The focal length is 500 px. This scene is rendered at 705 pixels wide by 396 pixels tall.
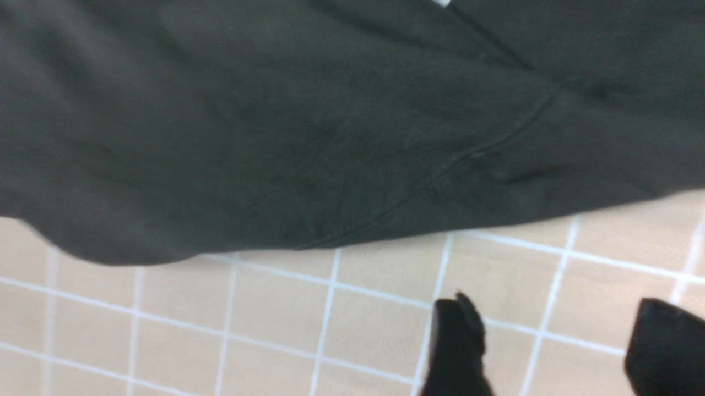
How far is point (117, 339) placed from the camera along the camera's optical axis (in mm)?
274

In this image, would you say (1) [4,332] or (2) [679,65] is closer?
(2) [679,65]

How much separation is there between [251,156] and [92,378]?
16.4cm

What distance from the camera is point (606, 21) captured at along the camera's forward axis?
0.20m

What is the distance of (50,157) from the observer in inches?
10.17

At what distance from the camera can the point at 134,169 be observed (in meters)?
0.25

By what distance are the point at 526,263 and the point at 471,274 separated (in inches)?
0.97

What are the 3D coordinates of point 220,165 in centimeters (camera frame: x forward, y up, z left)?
(24.2, 2.0, 6.9)

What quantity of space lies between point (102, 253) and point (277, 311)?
0.10 m

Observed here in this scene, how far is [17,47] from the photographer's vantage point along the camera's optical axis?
251 millimetres

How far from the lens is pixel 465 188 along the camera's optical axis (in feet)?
0.73

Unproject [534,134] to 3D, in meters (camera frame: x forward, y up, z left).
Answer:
(0.213, 0.031, -0.073)

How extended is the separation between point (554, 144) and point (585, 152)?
1.3 centimetres

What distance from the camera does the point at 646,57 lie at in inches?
7.85

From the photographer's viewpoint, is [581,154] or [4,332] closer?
[581,154]

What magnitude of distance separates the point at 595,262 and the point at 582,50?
90mm

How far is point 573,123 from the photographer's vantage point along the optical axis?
0.21 meters

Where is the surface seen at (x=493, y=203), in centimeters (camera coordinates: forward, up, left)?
(22.2, 0.2, -5.8)

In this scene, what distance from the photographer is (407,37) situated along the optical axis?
8.46 inches

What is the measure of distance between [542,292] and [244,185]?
147 mm
